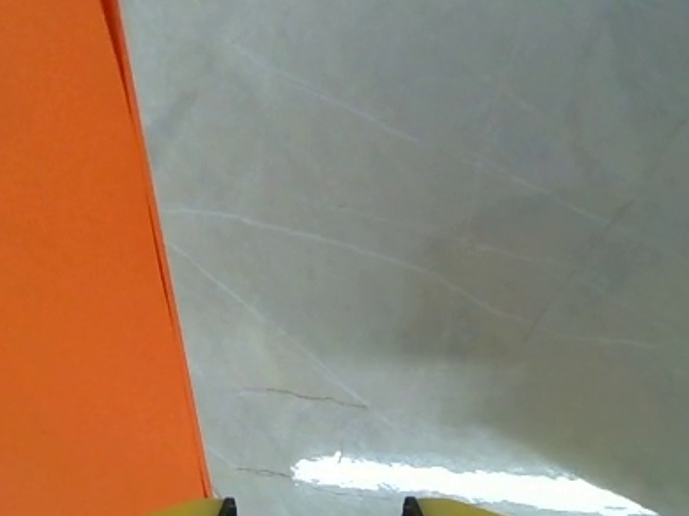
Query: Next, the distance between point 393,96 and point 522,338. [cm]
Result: around 3.9 cm
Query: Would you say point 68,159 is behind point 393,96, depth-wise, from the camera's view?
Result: yes
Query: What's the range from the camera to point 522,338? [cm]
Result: around 10.0 cm
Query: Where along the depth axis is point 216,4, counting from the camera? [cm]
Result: around 10.8 cm
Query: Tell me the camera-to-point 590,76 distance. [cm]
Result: around 8.8 cm
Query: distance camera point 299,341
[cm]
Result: around 11.7 cm
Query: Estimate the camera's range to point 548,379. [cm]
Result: around 10.0 cm
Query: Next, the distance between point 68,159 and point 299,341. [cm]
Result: around 5.6 cm
